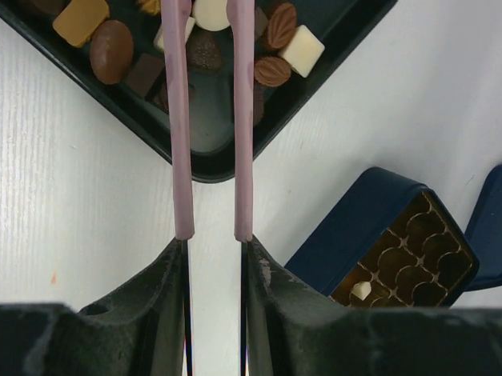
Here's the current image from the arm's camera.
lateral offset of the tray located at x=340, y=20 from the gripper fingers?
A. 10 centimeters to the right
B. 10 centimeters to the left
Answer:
A.
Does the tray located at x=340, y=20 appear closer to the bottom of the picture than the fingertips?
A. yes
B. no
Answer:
B.
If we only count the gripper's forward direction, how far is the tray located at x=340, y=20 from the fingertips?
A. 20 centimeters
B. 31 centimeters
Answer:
A.
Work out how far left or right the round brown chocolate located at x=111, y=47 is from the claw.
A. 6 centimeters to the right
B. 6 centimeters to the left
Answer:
B.
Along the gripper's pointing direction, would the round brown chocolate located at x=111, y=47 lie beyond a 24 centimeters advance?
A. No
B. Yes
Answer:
A.
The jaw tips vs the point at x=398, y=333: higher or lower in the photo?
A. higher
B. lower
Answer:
A.
